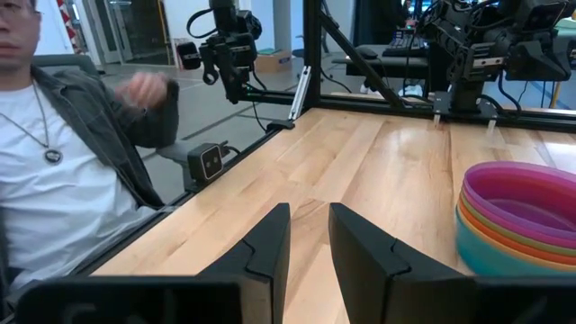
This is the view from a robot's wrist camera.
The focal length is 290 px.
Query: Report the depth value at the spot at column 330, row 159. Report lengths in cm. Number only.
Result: 50.0
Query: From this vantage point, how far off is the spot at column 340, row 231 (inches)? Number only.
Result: 3.6
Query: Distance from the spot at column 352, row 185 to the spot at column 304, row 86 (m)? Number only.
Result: 0.388
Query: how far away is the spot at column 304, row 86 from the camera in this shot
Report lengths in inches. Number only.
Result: 28.9
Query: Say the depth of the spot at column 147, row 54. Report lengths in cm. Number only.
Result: 483.5
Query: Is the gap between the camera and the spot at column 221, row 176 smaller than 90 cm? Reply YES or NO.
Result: YES
